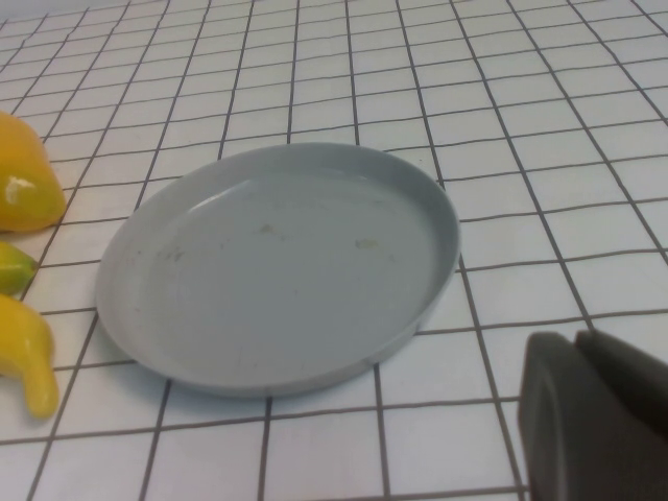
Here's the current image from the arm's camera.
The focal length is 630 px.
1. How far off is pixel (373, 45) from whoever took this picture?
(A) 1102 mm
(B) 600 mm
B
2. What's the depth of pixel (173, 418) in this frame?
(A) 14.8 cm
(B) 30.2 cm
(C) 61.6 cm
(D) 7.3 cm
B
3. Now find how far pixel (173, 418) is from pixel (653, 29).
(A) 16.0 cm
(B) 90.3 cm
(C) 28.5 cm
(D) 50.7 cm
D
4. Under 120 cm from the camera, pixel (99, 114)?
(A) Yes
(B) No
A
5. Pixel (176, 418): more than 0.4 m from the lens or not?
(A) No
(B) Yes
A
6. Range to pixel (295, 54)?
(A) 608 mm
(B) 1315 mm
A
